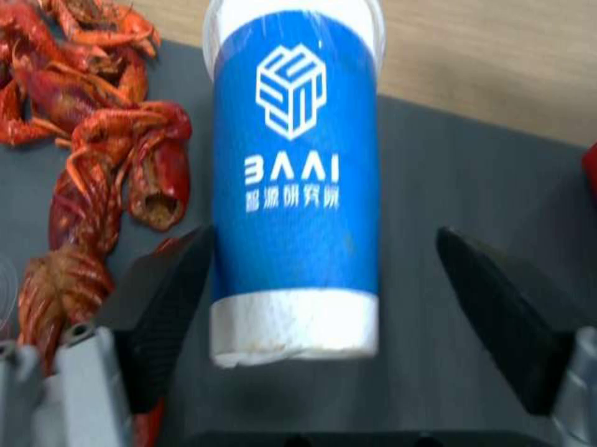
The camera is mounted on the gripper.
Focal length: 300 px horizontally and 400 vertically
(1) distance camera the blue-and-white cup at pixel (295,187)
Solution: Somewhere near 112 millimeters.
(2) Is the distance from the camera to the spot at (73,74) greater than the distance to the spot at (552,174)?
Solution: no
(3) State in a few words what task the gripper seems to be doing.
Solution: Reaching to pick up a cup
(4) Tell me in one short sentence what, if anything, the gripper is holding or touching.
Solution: The gripper is open and doesn't appear to be holding anything.
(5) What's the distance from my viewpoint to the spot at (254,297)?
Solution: Estimated at 109 millimeters.
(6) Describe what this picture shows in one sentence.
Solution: An open two-fingered gripper is over a dark grey surface where a blue-and-white cup with a BAAI logo lies near a group of red crayfish.
